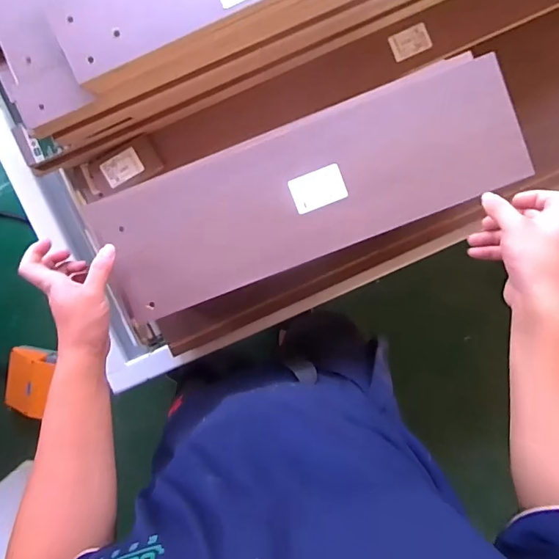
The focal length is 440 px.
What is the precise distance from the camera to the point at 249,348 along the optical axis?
0.892 meters

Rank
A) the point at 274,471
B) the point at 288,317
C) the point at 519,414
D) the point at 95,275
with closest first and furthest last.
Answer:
the point at 274,471
the point at 519,414
the point at 95,275
the point at 288,317

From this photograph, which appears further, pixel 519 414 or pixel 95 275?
pixel 95 275

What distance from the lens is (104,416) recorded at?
18.56 inches

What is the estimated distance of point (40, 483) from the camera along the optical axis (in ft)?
1.389

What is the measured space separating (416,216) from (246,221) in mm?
197

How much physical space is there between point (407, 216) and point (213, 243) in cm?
22.9

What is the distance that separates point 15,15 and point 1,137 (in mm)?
277

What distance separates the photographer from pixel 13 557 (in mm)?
397

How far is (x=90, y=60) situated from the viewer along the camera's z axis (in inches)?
19.57

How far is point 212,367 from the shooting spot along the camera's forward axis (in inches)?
32.92

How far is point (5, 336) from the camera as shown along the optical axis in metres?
1.608

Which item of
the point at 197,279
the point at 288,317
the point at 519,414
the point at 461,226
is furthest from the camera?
the point at 288,317

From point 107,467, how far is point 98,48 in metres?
0.465

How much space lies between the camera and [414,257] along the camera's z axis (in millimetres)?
712

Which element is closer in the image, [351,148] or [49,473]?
[49,473]

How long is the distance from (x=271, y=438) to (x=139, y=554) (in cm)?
12.6

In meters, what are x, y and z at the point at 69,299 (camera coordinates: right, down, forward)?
(-0.226, 0.022, 0.468)

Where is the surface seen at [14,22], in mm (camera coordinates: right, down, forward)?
(-327, -317, 536)

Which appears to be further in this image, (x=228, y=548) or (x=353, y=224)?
(x=353, y=224)

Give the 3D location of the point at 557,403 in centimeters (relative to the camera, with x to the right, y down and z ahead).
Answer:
(24.8, 11.1, 38.8)

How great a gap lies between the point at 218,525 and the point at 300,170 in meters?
0.366

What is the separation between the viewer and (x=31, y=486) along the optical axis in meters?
0.422
